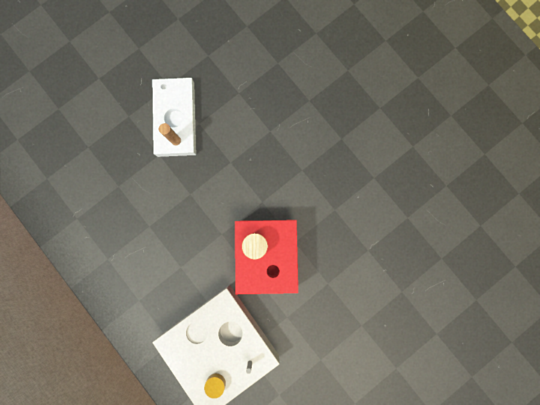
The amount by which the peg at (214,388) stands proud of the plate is 1.0cm.
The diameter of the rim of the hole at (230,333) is 2.3cm.
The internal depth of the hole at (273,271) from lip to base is 2.1cm.
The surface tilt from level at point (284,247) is 0°.
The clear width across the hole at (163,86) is 0.7cm.
